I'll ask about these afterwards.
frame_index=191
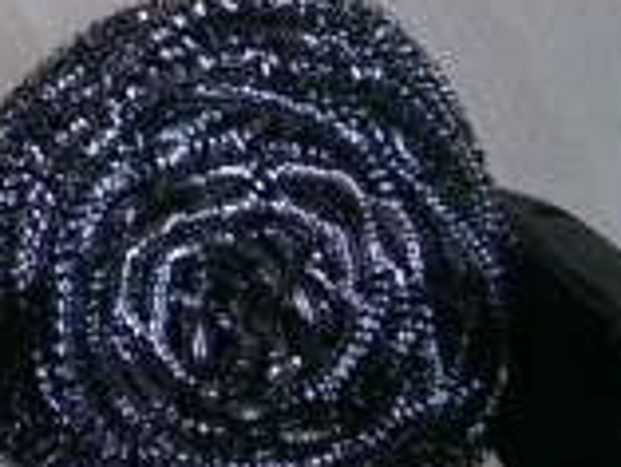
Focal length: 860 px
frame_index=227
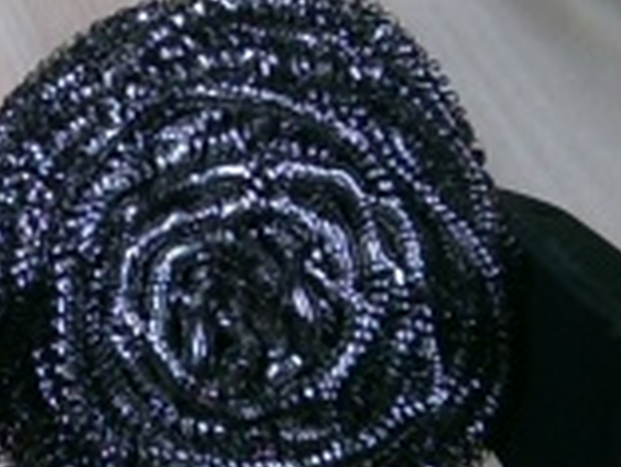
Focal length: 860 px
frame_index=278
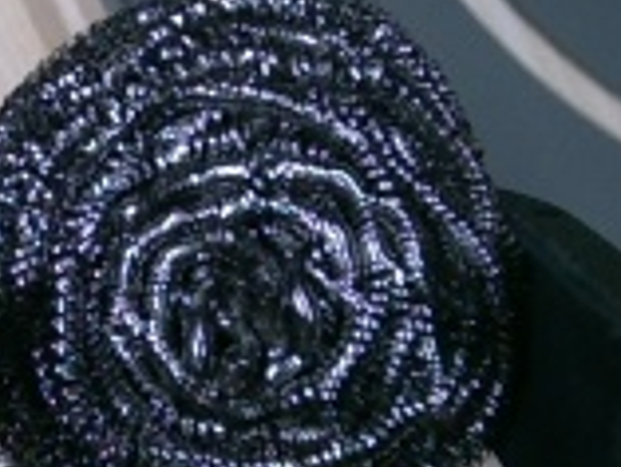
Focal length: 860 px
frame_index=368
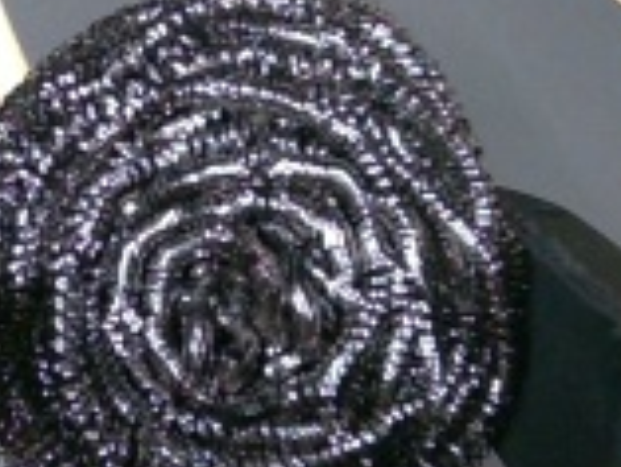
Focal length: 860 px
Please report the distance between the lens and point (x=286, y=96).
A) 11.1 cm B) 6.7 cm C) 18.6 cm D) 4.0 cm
B)
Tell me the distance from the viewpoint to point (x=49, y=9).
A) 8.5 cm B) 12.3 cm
B)
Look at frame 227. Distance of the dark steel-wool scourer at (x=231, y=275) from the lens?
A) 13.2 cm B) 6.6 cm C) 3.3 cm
B)
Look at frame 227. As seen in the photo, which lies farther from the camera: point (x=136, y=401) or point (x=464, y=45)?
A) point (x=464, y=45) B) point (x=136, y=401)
A)
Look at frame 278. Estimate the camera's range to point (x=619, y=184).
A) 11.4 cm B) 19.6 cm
B)
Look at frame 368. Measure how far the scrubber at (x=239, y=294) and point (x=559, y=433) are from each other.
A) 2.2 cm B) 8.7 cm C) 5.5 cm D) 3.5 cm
D)
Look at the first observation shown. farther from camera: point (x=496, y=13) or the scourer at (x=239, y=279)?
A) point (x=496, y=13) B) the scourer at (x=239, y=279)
A)
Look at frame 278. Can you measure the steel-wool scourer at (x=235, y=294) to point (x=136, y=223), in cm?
0.9 cm
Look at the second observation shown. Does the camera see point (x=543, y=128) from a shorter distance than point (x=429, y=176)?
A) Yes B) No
B)
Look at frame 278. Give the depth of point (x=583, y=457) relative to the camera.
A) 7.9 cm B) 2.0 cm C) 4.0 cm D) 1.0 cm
A)
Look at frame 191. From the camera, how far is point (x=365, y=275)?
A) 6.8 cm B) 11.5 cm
A)
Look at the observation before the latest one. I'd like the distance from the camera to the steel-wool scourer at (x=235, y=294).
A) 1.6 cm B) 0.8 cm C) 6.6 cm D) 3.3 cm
C)
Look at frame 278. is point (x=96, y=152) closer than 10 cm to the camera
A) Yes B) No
A)
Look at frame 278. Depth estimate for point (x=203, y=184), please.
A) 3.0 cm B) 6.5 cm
B)
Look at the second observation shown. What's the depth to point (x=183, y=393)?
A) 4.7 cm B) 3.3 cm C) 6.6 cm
C)
